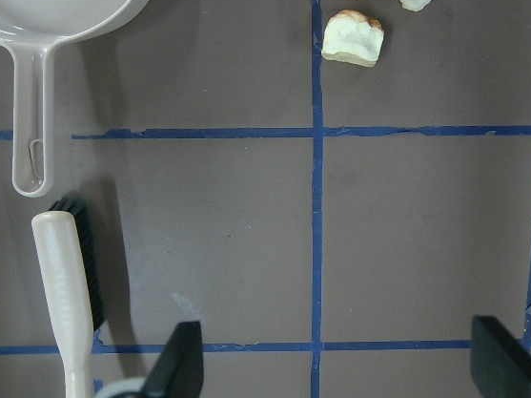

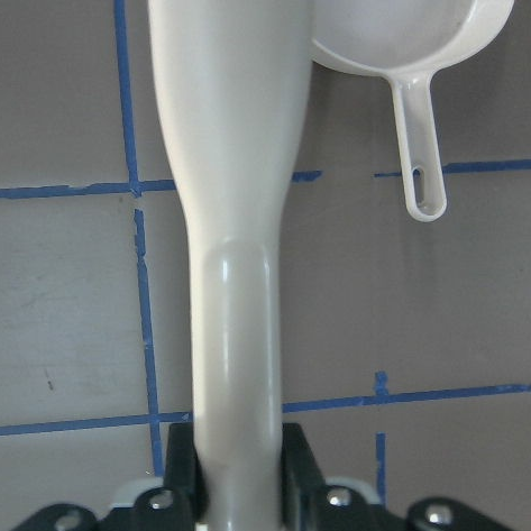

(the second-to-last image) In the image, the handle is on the left.
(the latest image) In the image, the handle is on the right.
